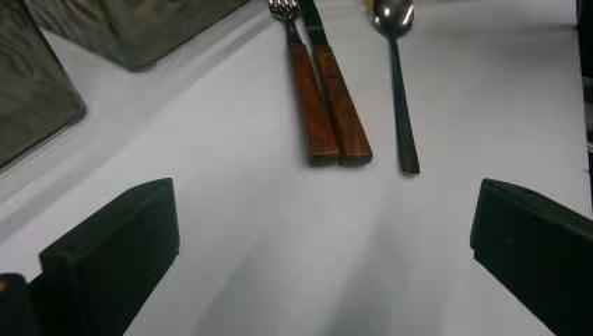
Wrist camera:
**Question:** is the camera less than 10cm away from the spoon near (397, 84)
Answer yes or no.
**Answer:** No

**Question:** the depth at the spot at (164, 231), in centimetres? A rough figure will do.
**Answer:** Around 8cm

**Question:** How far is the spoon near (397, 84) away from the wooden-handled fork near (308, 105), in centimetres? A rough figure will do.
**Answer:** Around 7cm

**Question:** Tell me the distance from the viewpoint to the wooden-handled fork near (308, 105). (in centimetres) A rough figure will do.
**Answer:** Around 17cm

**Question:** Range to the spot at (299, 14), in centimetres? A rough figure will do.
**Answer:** Around 24cm

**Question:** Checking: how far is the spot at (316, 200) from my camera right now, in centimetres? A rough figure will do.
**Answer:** Around 15cm

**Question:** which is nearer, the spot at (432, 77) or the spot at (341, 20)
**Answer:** The spot at (432, 77)

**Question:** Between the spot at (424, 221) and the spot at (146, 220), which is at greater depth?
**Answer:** The spot at (424, 221)

